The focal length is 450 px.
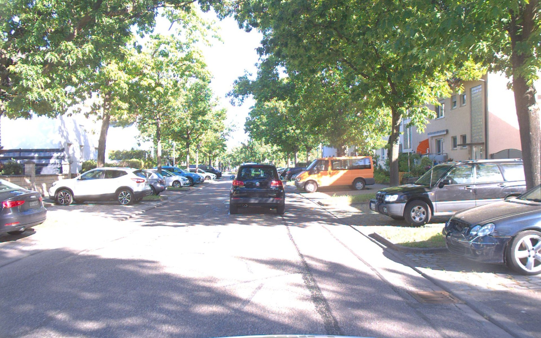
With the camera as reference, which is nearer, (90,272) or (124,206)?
(90,272)

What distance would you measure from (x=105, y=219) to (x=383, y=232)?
845 centimetres

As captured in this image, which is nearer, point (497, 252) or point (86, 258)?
point (497, 252)

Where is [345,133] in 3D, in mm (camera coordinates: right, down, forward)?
(4519, -2017, 29007)

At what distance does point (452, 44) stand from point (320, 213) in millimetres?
7565

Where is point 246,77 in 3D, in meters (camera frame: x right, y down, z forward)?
(-1.82, -5.33, 28.71)

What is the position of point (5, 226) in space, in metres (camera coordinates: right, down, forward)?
(-5.80, 1.24, 9.80)

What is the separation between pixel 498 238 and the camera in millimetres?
6432

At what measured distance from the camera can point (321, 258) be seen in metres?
7.66

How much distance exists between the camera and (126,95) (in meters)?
27.9

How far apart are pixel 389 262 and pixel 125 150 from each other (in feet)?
144

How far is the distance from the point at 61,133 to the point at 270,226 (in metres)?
25.3

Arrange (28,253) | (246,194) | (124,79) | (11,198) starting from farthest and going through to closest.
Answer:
(124,79)
(246,194)
(11,198)
(28,253)

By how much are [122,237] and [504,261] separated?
25.9 feet

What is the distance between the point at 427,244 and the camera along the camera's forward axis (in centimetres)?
845

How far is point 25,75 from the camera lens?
1280cm

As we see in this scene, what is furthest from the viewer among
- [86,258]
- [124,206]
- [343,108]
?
[343,108]

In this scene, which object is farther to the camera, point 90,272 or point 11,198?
point 11,198

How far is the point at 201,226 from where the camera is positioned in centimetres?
1195

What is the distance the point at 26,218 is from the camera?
10.1 meters

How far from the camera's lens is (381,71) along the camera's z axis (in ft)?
60.0

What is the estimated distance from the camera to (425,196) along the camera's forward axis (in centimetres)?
1182

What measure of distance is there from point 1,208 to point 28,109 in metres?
3.77
